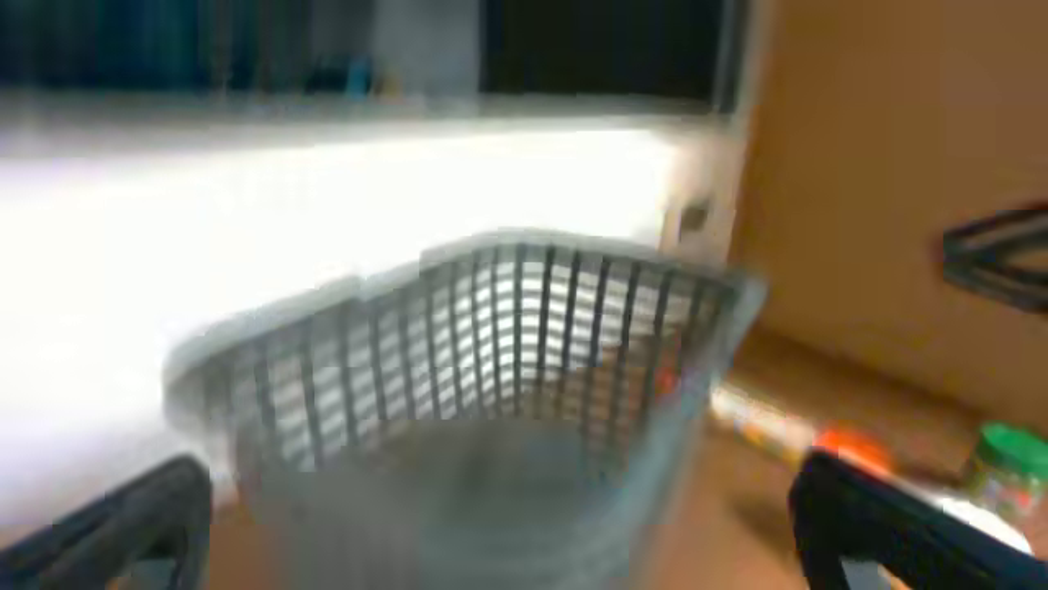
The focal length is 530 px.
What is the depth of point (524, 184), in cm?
72.9
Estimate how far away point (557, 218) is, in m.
0.789
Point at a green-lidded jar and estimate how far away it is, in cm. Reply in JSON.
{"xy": [1001, 467], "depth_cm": 60.1}
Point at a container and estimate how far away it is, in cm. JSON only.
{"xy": [490, 377], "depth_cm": 64.2}
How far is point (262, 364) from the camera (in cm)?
37.5
